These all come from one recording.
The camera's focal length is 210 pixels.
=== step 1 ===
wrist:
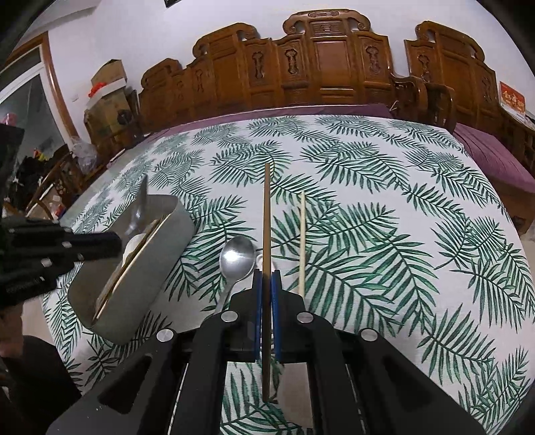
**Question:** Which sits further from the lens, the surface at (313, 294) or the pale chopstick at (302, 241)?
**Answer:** The pale chopstick at (302, 241)

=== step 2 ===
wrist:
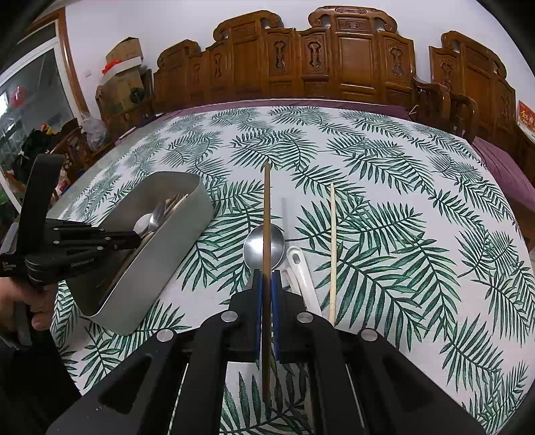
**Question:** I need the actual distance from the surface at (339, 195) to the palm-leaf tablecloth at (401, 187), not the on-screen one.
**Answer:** About 0.103 m

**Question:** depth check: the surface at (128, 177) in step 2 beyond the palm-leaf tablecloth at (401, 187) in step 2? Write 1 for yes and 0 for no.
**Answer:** 1

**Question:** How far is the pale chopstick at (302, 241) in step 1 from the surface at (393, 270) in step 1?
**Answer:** About 0.106 m

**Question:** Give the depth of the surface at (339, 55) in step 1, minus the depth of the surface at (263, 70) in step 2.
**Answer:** -0.236 m

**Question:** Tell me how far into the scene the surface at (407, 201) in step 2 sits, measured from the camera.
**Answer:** About 0.229 m

